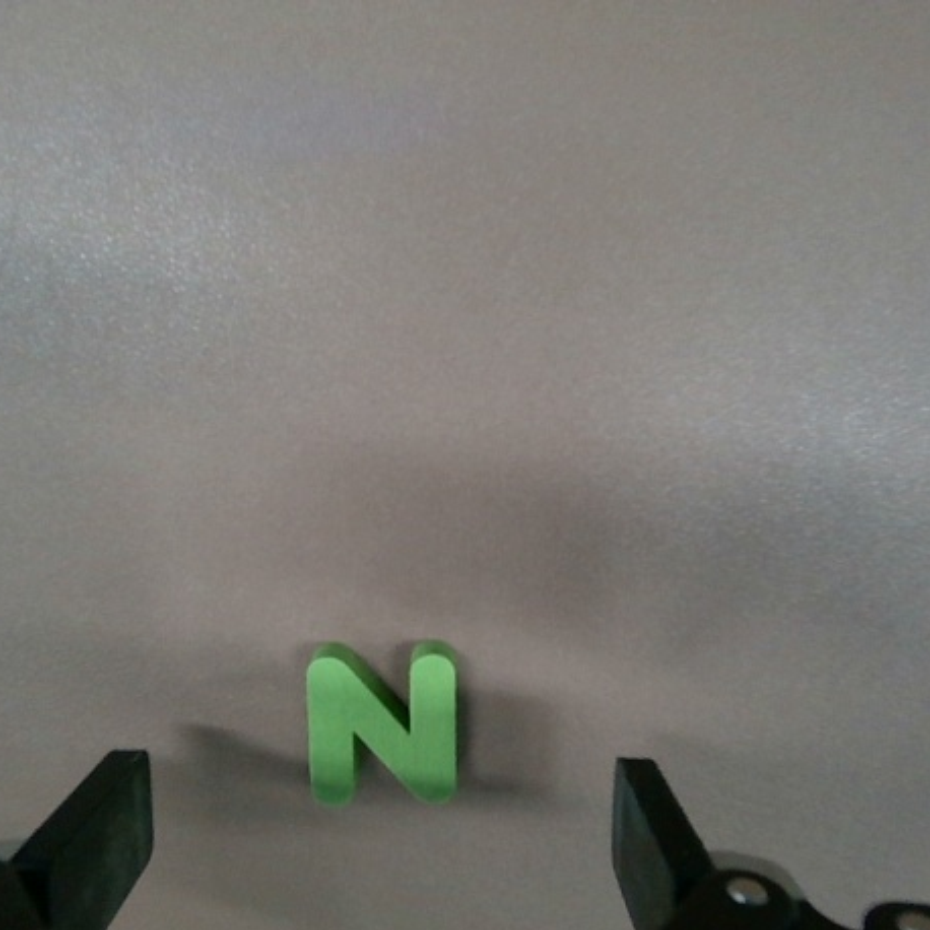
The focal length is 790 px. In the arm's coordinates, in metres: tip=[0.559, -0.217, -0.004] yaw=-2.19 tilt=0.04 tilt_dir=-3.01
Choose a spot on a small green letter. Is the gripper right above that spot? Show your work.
Small green letter: at (356, 709)
Going straight down, the gripper lands at: (383, 786)
Error right in the image ≈ -0.005 m
Error up in the image ≈ 0.020 m
Image right, in the arm's axes = (cos(yaw), sin(yaw)) = (cos(-2.19), sin(-2.19)) = (-0.580, -0.814)
Image up, in the arm's axes = (-sin(yaw), cos(yaw)) = (0.814, -0.580)
Move = error right · image right + error up · image up = -0.005 · (-0.580, -0.814) + 0.020 · (0.814, -0.580) = (0.019, -0.008) m
New position = tip + move = (0.559, -0.217) + (0.019, -0.008) = (0.578, -0.225) m
Distance to move = √(0.019² + (-0.008)²) = 0.021 m
Lined up (within 0.02 m)? 0.021 ≥ 0.02, so no
